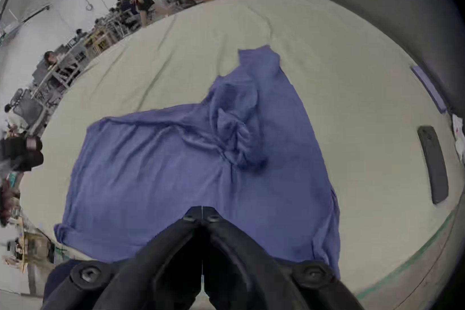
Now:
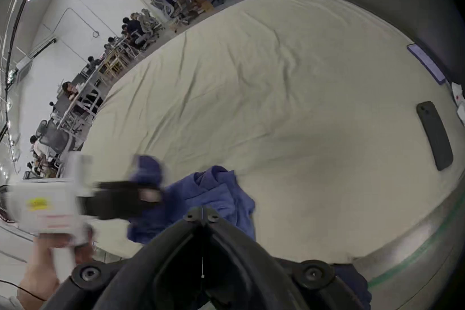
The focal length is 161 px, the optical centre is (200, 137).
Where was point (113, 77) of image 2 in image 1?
[98, 54]
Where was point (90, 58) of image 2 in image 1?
[78, 31]
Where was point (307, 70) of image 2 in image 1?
[300, 65]
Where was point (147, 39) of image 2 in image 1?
[139, 20]
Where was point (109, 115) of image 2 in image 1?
[79, 89]
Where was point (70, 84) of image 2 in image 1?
[52, 54]
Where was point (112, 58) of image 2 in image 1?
[100, 34]
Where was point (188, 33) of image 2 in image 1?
[178, 15]
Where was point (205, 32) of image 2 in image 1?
[196, 15]
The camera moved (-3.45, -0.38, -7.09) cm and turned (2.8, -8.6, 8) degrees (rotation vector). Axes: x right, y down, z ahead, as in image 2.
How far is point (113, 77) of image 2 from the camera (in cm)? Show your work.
In image 1: (98, 54)
Lens distortion: too large to triangulate
Depth by eye ~ 487.6 cm
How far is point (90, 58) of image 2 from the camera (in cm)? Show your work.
In image 1: (78, 31)
Lens distortion: too large to triangulate
Depth by eye ~ 426.2 cm
